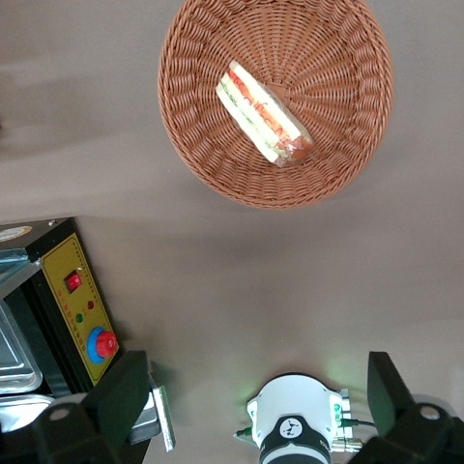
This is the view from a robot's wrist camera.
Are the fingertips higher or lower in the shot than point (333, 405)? In the shot, the fingertips appear higher than point (333, 405).
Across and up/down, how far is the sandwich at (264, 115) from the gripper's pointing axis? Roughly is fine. Left by 1 inch, up by 6 inches.
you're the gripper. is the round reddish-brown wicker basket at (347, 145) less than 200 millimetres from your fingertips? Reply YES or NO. NO
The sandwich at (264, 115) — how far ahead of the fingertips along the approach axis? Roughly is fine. About 12 inches.
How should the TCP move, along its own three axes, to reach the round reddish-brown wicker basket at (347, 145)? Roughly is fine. Right by 4 inches, up by 5 inches, forward by 15 inches.
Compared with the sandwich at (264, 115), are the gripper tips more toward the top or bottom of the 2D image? The gripper tips are closer to the bottom edge than the sandwich at (264, 115).
